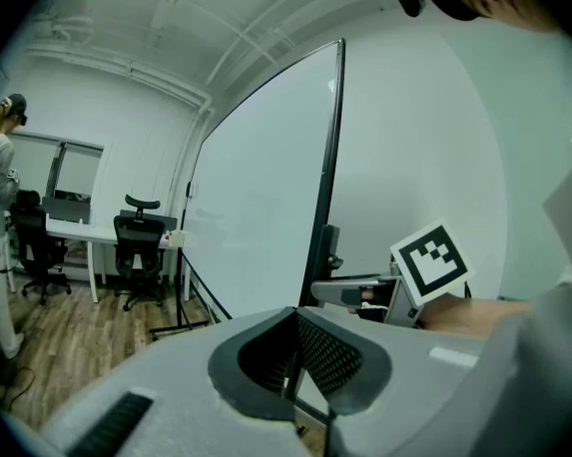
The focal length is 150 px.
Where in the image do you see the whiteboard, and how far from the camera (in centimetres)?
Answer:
column 266, row 182, 36.3cm
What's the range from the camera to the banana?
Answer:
Not in the image.
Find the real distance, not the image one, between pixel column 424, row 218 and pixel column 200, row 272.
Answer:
Approx. 96.4cm.
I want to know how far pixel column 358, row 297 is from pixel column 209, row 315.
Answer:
Approx. 182.0cm.
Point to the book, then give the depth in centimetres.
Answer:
No book visible.
